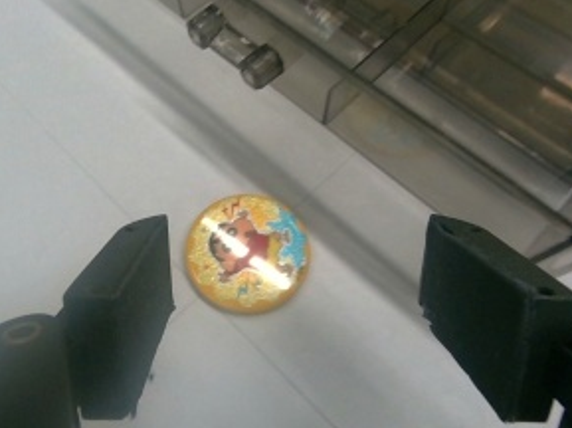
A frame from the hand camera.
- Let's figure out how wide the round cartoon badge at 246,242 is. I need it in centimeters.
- 4.3 cm
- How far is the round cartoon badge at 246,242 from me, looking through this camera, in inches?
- 6.0 in
